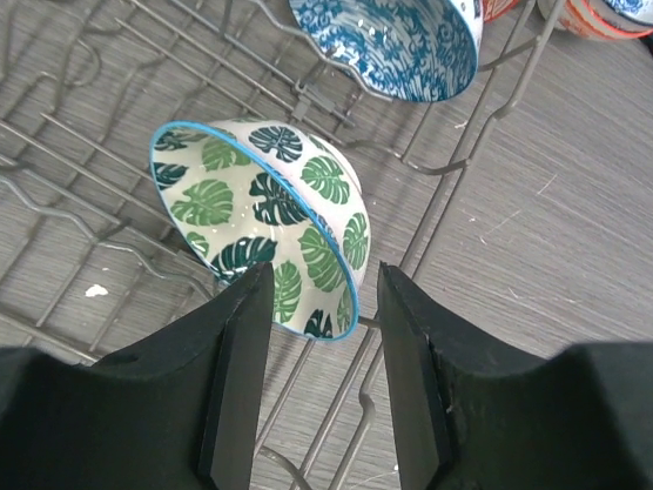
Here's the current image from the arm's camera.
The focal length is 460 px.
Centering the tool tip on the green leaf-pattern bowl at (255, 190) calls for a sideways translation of 1.5 inches to the left.
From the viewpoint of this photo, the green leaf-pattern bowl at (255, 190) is 10.0 inches away.
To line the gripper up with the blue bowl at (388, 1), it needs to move 1.5 inches to the right.
